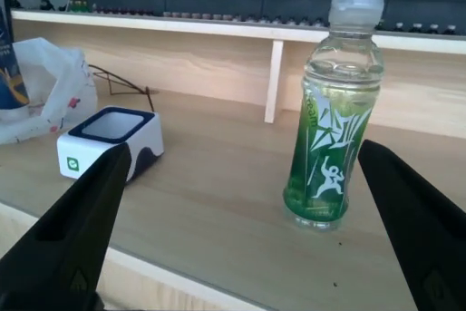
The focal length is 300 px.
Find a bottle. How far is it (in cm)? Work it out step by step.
Location: (334, 127)
Opposite edges: (302, 106), (370, 116)
Apparent size = √((370 - 302)² + (116 - 106)²) = 69 px
Physical size ≈ 5.7 cm
Distance from the camera = focal length × physical size / apparent size = 300 × 5.7 / 69 = 24.8 cm
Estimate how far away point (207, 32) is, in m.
0.58
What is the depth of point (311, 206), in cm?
29.2
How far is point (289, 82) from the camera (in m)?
0.60
